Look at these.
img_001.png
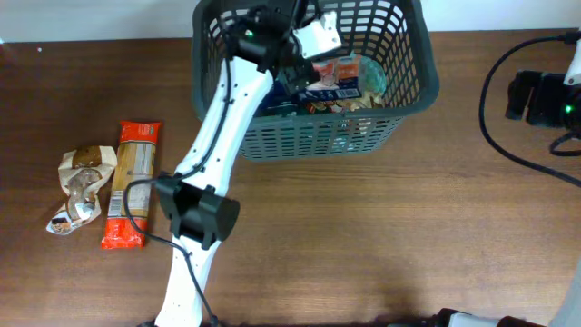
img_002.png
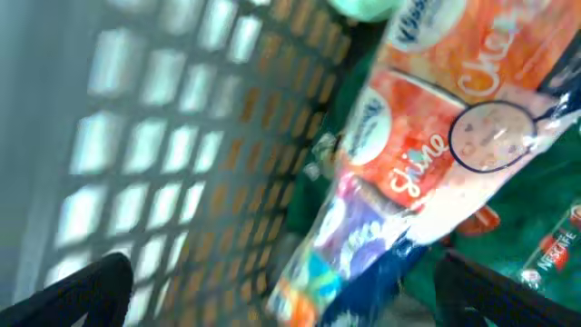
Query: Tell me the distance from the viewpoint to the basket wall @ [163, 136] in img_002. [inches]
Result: Roughly 6.1 inches
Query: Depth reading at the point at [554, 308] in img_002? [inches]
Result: Roughly 2.3 inches
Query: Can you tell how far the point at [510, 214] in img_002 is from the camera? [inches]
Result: Roughly 6.8 inches
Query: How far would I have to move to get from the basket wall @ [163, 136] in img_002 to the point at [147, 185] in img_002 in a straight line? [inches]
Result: Roughly 1.1 inches
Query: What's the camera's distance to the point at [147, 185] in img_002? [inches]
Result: Roughly 6.3 inches
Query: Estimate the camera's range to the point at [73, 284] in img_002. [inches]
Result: Roughly 2.6 inches
